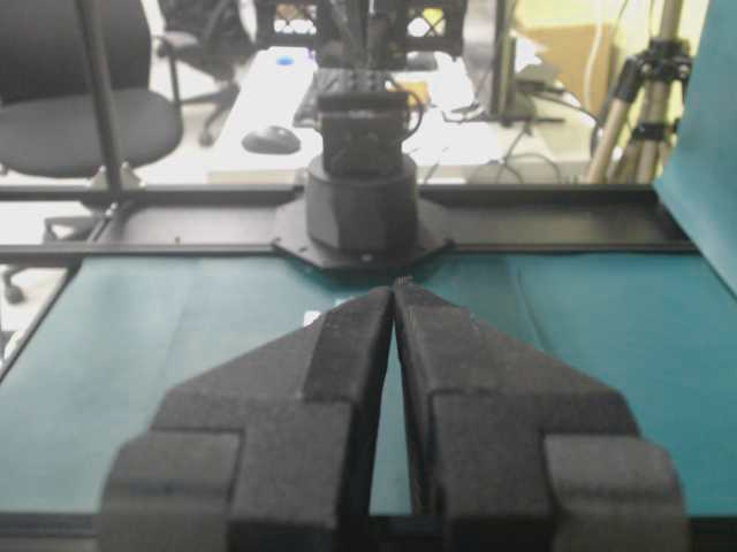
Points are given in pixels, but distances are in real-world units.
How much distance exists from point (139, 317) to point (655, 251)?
501 mm

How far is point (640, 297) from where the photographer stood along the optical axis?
677 millimetres

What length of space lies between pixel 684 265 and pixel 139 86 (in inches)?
63.45

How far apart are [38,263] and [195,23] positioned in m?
2.50

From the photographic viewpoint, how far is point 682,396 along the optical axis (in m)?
0.55

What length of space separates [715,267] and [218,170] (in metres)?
0.87

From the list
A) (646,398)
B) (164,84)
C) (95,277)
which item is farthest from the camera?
(164,84)

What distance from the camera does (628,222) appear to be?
82.0 centimetres

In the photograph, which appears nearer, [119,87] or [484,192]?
[484,192]

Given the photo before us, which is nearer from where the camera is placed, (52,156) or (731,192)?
(731,192)

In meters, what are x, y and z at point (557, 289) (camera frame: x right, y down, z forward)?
(0.177, 0.002, 0.683)

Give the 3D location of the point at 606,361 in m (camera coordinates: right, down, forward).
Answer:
(0.190, 0.059, 0.588)

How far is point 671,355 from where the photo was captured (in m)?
0.60

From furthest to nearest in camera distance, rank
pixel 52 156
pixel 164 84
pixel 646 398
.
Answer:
pixel 164 84 > pixel 52 156 > pixel 646 398

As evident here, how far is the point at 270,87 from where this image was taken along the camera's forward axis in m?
1.74

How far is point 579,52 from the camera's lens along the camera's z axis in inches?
107.41

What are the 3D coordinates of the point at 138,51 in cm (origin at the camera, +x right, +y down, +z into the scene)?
(-57.5, -60.3, 191.3)

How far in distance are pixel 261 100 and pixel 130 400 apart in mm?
1215

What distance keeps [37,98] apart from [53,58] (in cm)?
11.4

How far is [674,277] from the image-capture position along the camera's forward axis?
27.98 inches

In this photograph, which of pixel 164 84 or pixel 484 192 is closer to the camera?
pixel 484 192

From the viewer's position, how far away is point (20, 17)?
5.956ft

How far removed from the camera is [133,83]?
76.48 inches
